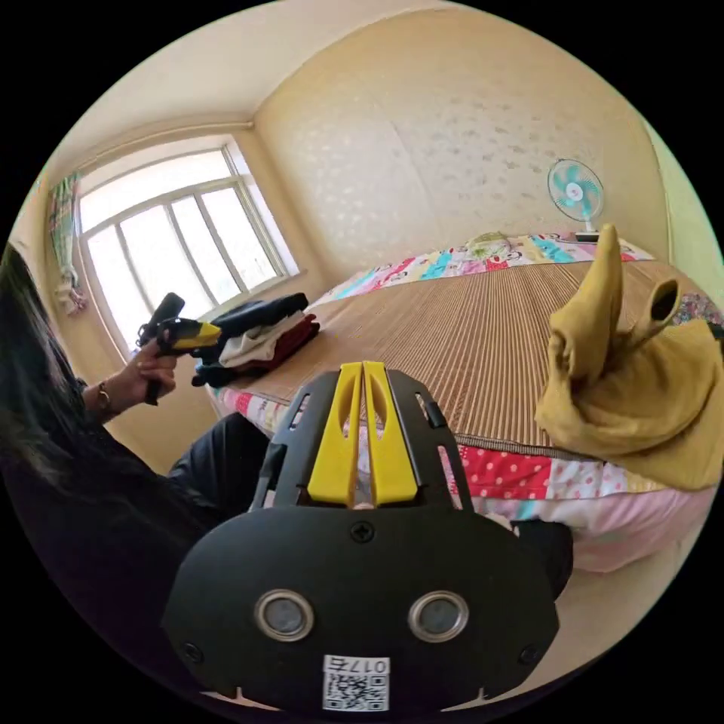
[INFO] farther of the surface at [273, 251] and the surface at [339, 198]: the surface at [273, 251]
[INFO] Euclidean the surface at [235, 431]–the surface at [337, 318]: 71.1 centimeters
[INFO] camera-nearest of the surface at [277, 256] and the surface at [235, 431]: the surface at [235, 431]
